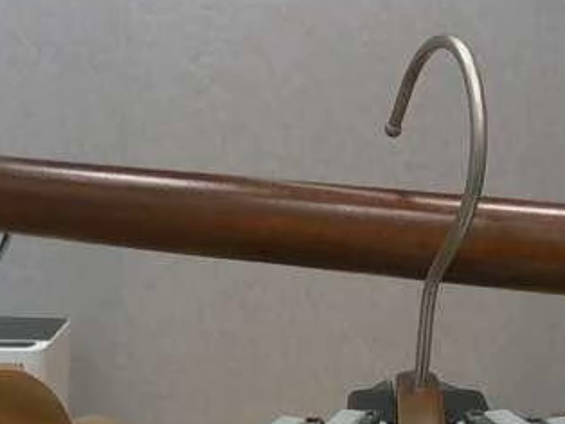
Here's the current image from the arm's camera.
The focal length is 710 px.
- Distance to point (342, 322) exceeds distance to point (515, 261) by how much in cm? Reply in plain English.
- Along the viewing axis, point (342, 322) lies beyond point (515, 261) by 166 centimetres.
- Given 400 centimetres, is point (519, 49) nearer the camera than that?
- Yep
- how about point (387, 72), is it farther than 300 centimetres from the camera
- Nope
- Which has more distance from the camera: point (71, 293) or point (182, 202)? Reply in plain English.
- Of the pair point (182, 202) and point (71, 293), the one farther out is point (71, 293).
